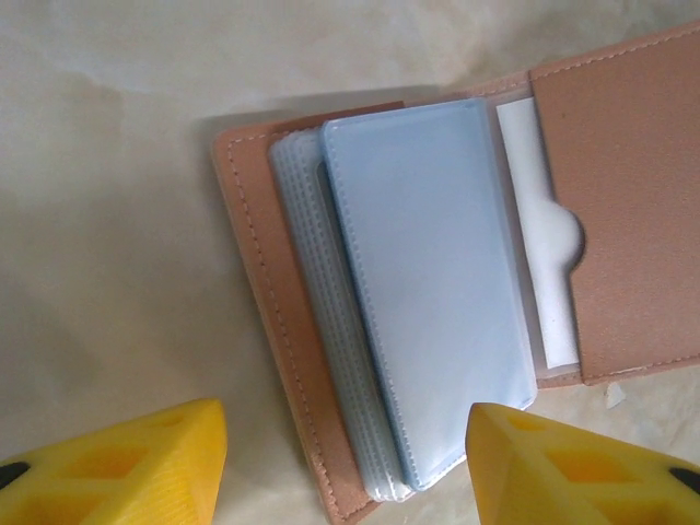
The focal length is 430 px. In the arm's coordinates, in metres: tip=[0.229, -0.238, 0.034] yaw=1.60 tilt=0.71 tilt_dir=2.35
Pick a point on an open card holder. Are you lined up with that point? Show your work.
Open card holder: pixel (438, 284)
Spot straight below the gripper: (313, 404)
Offset right in the picture ≈ 0.030 m
Offset up in the picture ≈ 0.029 m
Picture right, in the arm's axes = (cos(yaw), sin(yaw)) = (cos(1.60), sin(1.60)) = (-0.029, 1.000)
Picture up, in the arm's axes = (-sin(yaw), cos(yaw)) = (-1.000, -0.029)
Move = offset right × picture right + offset up × picture up = 0.030 × (-0.029, 1.000) + 0.029 × (-1.000, -0.029) = (-0.030, 0.029) m
Target = tip + move = (0.229, -0.238) + (-0.030, 0.029) = (0.199, -0.209) m
Length of the move = √((-0.030)² + 0.029²) = 0.042 m
Lined up (within 0.02 m)? 0.042 ≥ 0.02, so no
